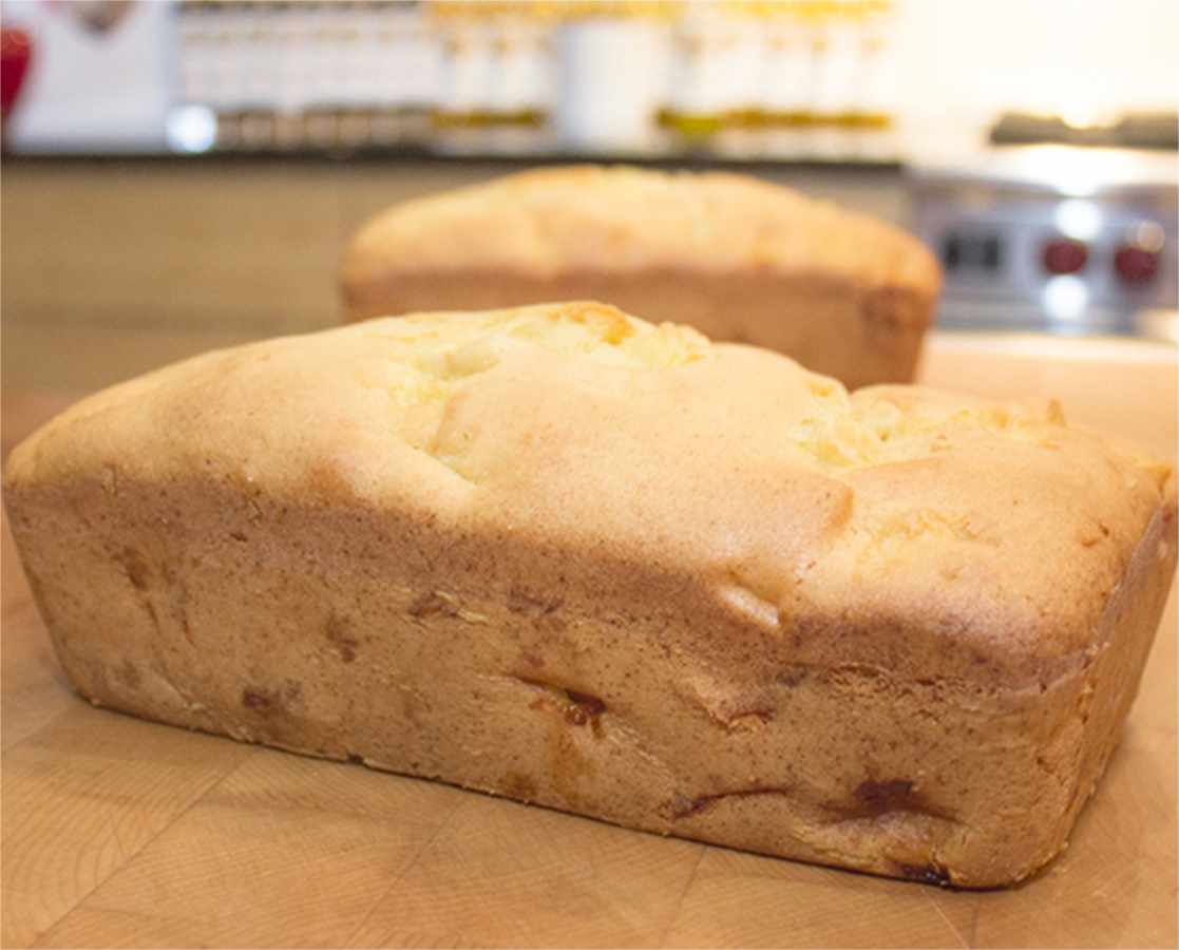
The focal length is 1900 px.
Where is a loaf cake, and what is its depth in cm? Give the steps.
Location: (661, 260)
Endpoints: (359, 231), (938, 292)
Size in the image = sqrt((938 - 359)**2 + (292 - 231)**2) = 582 px
True size ~ 21.5 cm
Depth = focal length * true size / size in the image = 1900 * 21.5 / 582 = 70.2 cm
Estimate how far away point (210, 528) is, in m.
0.46
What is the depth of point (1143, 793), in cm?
45.1
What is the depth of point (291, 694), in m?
0.46
